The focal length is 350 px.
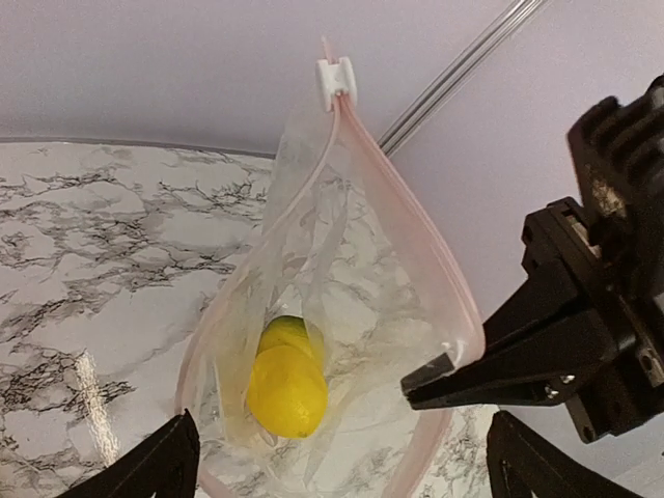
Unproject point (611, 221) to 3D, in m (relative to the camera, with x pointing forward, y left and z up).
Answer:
(0.070, -0.070, 0.009)

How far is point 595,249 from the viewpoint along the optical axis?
0.116m

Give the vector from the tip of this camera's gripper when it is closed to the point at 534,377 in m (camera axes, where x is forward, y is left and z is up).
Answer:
(0.013, -0.069, 0.010)

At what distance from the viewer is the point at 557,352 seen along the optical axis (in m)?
0.102

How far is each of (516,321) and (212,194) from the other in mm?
431

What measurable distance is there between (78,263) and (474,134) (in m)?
0.679

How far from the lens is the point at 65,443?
0.195 meters

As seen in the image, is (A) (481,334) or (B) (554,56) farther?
(B) (554,56)

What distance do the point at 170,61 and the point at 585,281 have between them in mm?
475

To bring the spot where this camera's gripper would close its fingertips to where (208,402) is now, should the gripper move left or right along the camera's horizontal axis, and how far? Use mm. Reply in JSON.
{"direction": "left", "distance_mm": 125}

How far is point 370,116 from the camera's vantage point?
2.160 feet

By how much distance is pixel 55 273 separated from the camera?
10.41 inches

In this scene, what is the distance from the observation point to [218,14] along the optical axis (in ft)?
1.120

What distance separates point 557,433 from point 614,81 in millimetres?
672

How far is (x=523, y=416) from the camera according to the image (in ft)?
1.961

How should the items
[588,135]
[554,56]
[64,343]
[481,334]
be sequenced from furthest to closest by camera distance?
1. [554,56]
2. [64,343]
3. [481,334]
4. [588,135]

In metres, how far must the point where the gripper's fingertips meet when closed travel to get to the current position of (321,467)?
0.289

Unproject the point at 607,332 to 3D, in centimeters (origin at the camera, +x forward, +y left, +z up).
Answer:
(9.4, -9.2, -2.6)

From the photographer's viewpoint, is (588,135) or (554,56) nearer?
(588,135)

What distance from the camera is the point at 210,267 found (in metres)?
0.391

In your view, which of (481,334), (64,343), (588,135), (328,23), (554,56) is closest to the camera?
(588,135)

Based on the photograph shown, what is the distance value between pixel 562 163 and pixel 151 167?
657mm

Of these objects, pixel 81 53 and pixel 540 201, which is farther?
pixel 540 201

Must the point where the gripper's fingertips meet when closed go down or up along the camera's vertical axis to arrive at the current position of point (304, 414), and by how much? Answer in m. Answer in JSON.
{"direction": "down", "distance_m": 0.078}

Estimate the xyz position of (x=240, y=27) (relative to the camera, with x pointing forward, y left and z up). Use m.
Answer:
(0.374, 0.127, 0.294)

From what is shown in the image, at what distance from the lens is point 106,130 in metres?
0.390

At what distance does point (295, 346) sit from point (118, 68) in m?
0.390
